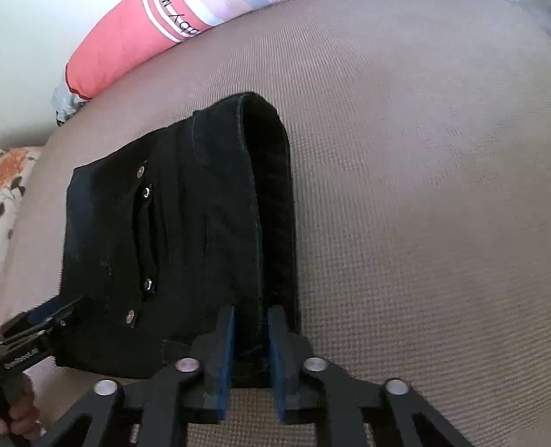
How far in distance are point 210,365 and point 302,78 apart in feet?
0.838

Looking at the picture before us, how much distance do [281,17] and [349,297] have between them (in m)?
0.401

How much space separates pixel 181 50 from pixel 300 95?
0.315 m

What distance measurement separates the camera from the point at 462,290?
11.9 cm

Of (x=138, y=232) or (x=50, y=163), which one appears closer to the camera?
(x=138, y=232)

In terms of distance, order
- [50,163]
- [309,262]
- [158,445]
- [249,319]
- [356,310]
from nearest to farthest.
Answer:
[158,445], [249,319], [356,310], [309,262], [50,163]

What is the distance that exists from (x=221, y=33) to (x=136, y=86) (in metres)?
0.179

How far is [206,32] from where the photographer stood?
0.392 metres

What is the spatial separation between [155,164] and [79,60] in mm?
529

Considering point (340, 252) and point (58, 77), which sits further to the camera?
point (58, 77)

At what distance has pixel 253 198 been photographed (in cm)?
13.4

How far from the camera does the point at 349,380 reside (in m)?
0.069

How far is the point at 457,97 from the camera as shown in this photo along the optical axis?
0.172m

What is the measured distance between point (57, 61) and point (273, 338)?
0.801m

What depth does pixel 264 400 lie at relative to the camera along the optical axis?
0.131m

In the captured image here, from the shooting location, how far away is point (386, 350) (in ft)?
0.400

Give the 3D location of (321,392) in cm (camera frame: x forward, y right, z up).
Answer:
(6.7, 1.4, -4.9)

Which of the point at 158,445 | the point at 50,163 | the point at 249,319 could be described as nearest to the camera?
the point at 158,445

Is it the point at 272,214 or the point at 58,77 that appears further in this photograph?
the point at 58,77

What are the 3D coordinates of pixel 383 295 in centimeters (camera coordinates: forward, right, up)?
(13.6, 5.9, -3.8)

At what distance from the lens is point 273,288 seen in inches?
5.33

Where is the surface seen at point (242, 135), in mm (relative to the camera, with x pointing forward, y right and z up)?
(141, -17, 48)

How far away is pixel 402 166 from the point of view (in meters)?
0.166
